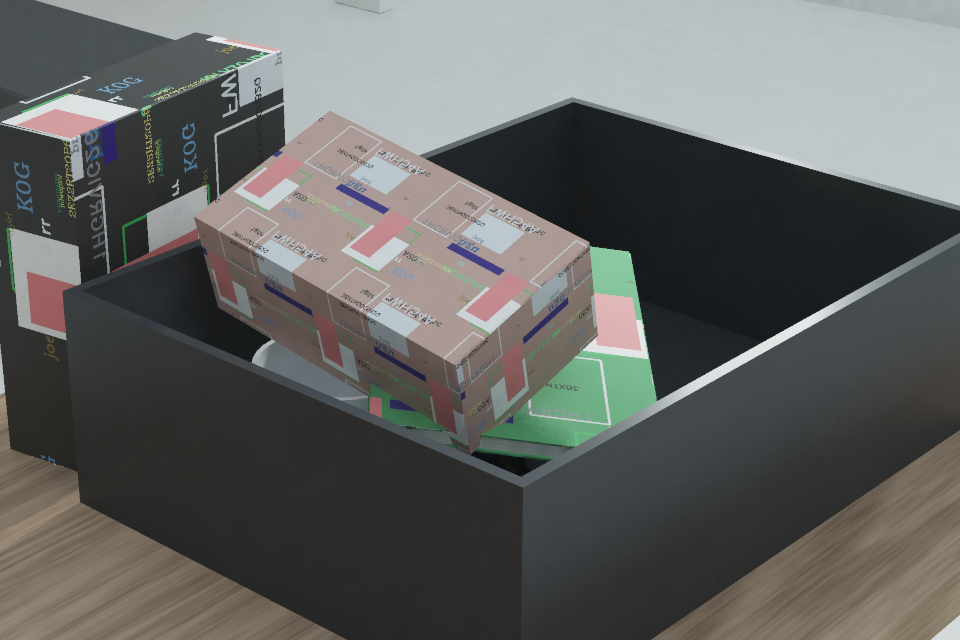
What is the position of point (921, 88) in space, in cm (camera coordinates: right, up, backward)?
(75.9, 39.8, -371.2)

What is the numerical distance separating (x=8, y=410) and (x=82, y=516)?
3.55 inches

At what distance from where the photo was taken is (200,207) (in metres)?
1.168

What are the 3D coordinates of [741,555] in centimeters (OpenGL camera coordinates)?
(12.7, -11.4, -105.0)

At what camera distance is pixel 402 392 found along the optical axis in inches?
40.17

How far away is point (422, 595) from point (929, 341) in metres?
0.338

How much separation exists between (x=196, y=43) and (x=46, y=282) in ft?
0.587

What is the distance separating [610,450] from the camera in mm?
935

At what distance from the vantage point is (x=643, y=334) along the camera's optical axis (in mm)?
1123

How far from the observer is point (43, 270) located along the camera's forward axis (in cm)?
110.9

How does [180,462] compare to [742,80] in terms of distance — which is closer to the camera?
[180,462]

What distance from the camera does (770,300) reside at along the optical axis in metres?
1.282

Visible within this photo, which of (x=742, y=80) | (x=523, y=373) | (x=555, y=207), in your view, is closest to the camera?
(x=523, y=373)

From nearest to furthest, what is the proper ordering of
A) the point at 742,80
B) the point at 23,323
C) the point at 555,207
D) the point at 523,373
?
the point at 523,373
the point at 23,323
the point at 555,207
the point at 742,80

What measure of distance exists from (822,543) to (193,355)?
0.329 m

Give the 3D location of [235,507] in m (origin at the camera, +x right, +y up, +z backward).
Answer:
(-0.117, -0.090, -1.032)

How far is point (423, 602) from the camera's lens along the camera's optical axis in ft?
3.147

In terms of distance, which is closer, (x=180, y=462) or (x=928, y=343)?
(x=180, y=462)

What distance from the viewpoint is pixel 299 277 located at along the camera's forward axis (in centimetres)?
102.1

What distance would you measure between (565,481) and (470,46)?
305.7cm

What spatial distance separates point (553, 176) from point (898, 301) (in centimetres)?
30.6

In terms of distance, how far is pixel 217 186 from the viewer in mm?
1177

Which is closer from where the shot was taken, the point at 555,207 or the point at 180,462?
the point at 180,462
